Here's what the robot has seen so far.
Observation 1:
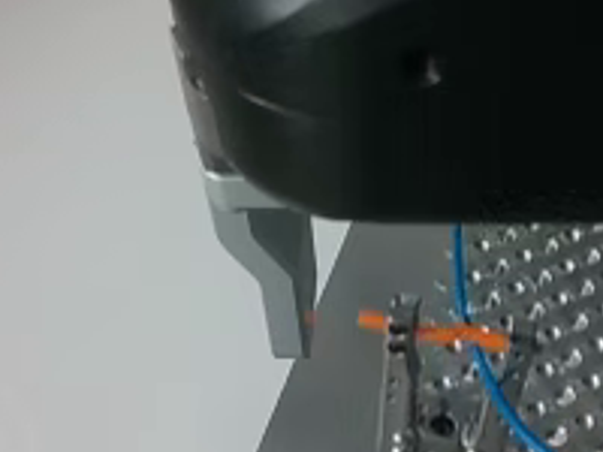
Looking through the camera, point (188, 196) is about eighteen inches away.
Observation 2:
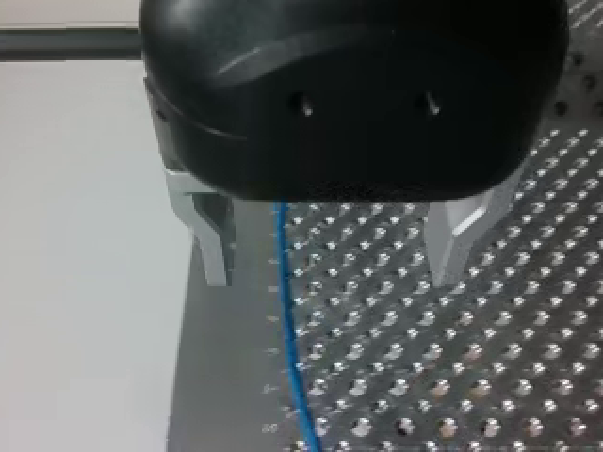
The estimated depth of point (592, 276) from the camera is thirteen inches.
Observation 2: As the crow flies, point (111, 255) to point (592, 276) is eleven inches.
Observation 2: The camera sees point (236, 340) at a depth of twelve inches.
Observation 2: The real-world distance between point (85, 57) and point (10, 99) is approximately four inches.
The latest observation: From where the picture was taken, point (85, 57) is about twenty-two inches away.
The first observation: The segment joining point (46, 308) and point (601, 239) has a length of ten inches.
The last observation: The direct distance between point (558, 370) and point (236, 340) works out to six inches.
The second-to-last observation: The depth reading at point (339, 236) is seventeen inches.
